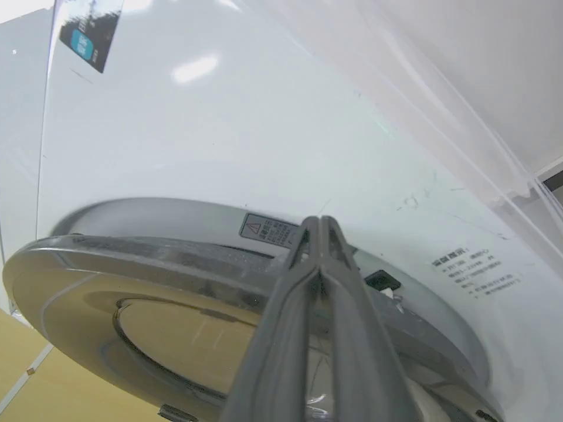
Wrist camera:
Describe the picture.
A gripper reaches toward the open round door of a white front-loading washing machine, with clear plastic film to the right.
Distance of the spot at pixel (358, 236) relative to the spot at pixel (545, 403)? Measure in cm.
~27.8 cm
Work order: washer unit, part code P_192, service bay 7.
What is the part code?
P_192
Using depth, how far is the spot at pixel (450, 393) from the washing machine located at (233, 118)? Measure in cm.
Close to 18.0 cm.
What's the depth of the washing machine located at (233, 118) in this frame? Measure in cm.
I'd estimate 13.6 cm.
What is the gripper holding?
nothing visible
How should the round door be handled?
swing it gently on its hinge
Between the spot at pixel (545, 403) and the spot at pixel (96, 46), which is at greater depth?
I think the spot at pixel (545, 403).
